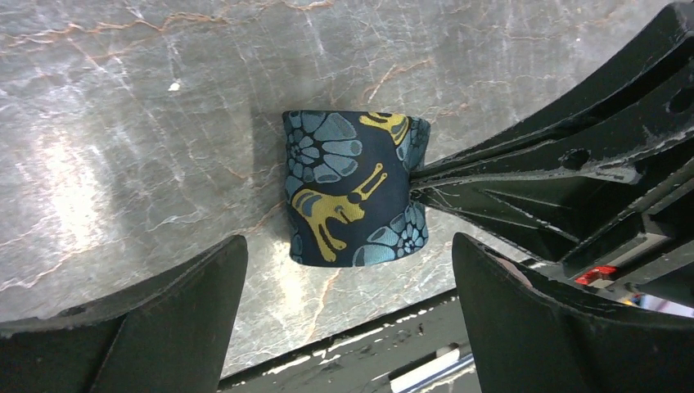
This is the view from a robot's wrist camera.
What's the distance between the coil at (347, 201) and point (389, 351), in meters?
It comes to 0.155 m.
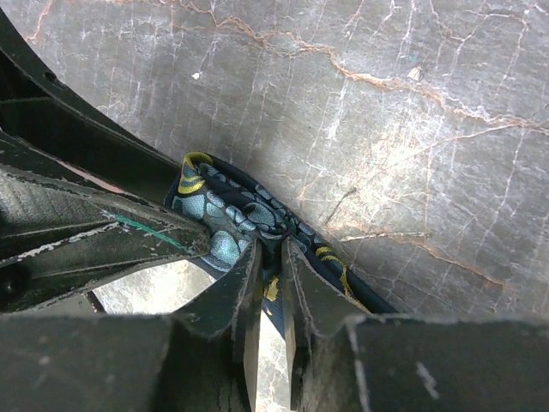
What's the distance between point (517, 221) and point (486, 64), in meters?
It comes to 0.050 m.
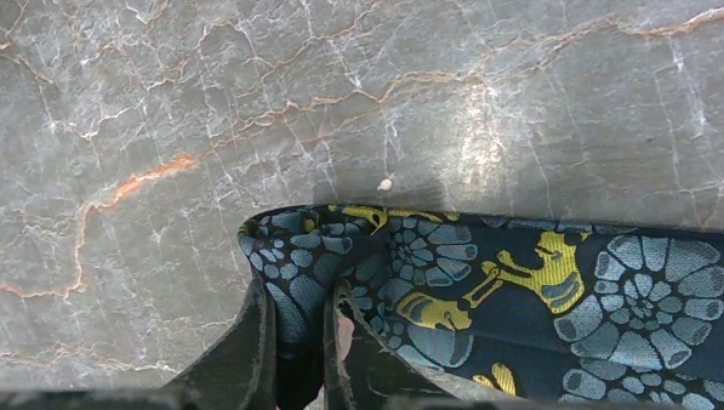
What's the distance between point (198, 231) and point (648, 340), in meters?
It comes to 0.155 m.
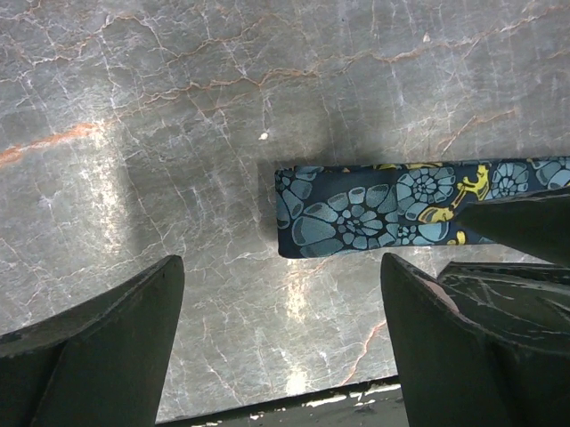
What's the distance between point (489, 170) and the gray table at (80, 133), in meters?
It comes to 0.224 m.
